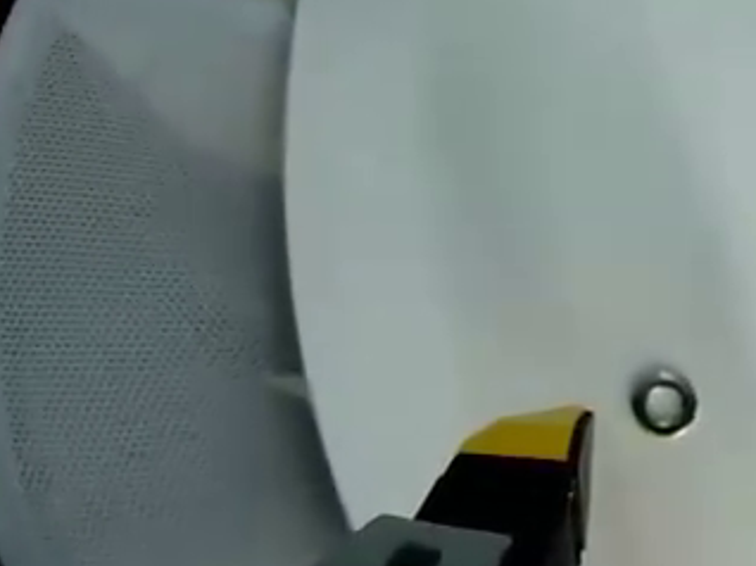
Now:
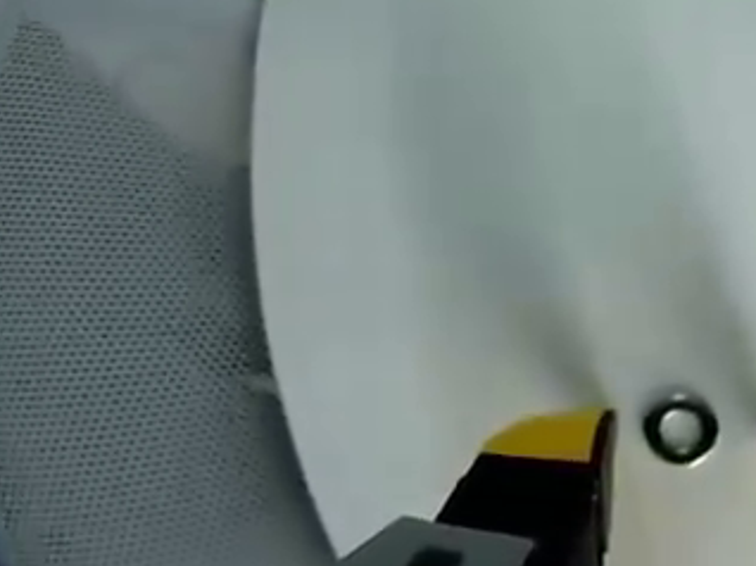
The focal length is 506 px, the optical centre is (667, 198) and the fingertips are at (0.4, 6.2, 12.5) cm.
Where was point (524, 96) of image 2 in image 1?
[535, 105]
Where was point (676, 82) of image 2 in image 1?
[673, 94]
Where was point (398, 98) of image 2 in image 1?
[422, 108]
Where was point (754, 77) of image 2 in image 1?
[743, 91]
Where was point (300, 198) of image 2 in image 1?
[330, 204]
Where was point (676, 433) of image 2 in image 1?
[660, 407]
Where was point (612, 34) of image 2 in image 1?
[616, 49]
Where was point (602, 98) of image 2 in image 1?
[606, 109]
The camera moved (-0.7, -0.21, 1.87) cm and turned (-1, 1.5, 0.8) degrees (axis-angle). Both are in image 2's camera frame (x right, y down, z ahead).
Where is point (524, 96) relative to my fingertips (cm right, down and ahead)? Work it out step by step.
In image 1: (535, 105)
Lens distortion: small
Without the rotation = (535, 105) rotated by (1, -1.5, -0.8) degrees = (519, 97)
Disparity in x = 519 - 524 = -5 px, too small to triangulate
Depth by eye ~ 14.7 cm
Right of the camera ~ -4.3 cm
Down from the camera ~ -3.1 cm
Offset = (right, down, depth) - fingertips = (-4.3, -3.1, 14.7) - (0.4, 6.2, 12.5) = (-4.7, -9.3, 2.2) cm
If I closed now, would that point be between the fingertips? no
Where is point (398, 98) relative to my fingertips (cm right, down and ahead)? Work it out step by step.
In image 1: (422, 108)
Lens distortion: too large to triangulate
Depth by eye ~ 14.9 cm
Right of the camera ~ -8.9 cm
Down from the camera ~ -3.3 cm
Offset = (right, down, depth) - fingertips = (-8.9, -3.3, 14.9) - (0.4, 6.2, 12.5) = (-9.3, -9.5, 2.4) cm
If I closed now, would that point be between the fingertips? no
